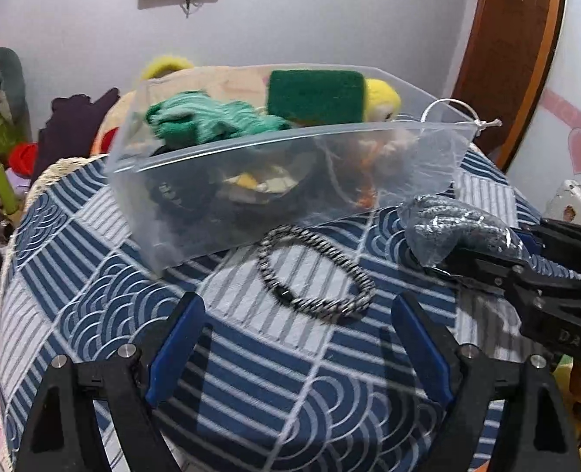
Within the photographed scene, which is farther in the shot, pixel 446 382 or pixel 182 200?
pixel 182 200

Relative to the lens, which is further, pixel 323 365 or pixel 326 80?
pixel 326 80

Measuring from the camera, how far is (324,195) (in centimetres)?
15.8

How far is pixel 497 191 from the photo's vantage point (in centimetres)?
21.5

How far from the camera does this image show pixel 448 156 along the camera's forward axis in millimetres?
178

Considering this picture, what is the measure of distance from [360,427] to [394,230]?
13.1 cm

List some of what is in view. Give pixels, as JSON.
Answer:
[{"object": "black-and-white braided bracelet", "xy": [321, 273]}, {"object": "clear plastic bin", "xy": [254, 186]}, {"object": "wooden door", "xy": [512, 30]}]

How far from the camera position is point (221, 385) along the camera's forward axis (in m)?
0.112

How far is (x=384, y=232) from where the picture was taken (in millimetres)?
179

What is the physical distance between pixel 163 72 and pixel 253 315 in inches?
58.12

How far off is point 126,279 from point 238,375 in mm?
92

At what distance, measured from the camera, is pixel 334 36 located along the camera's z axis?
4.174 feet

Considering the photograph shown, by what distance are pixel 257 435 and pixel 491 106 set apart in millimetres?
2327

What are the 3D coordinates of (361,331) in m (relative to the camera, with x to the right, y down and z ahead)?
(0.037, 0.051, 0.132)

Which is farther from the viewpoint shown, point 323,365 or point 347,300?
point 347,300

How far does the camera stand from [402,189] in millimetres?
186

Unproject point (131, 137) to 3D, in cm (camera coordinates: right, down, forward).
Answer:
(-9.1, -5.5, 12.6)

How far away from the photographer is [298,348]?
0.413 ft
